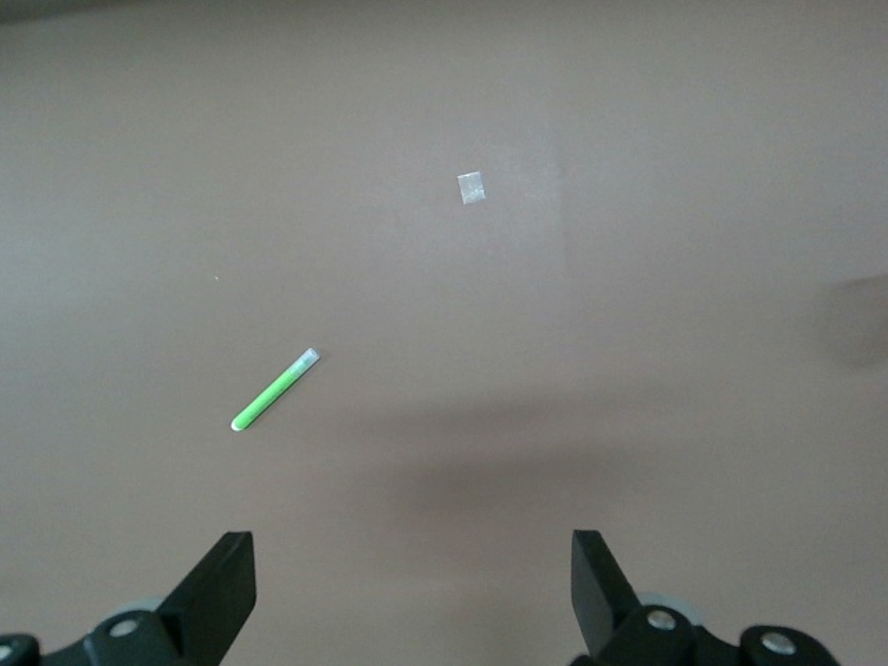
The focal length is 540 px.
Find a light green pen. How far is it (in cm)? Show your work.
Location: (292, 375)
Edges: (232, 429), (316, 352)
Span in the image = sqrt((316 - 232)**2 + (429 - 352)**2) = 114 px
True span ~ 13.5 cm
Depth = focal length * true span / span in the image = 540 * 13.5 / 114 = 63.9 cm
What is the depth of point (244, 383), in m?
0.619
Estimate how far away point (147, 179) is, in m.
0.606
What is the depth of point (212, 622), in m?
0.125
